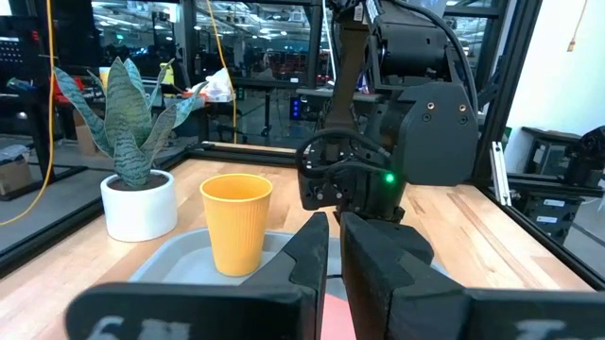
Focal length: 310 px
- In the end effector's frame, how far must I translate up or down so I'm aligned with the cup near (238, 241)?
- 5.3 inches down
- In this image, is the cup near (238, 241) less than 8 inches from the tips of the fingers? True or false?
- false
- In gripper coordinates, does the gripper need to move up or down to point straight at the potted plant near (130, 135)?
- down
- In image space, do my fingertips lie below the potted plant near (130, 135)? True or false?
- true
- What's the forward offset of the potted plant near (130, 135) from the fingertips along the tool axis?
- 11.3 inches
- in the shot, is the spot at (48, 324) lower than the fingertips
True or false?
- true
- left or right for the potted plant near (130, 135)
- left
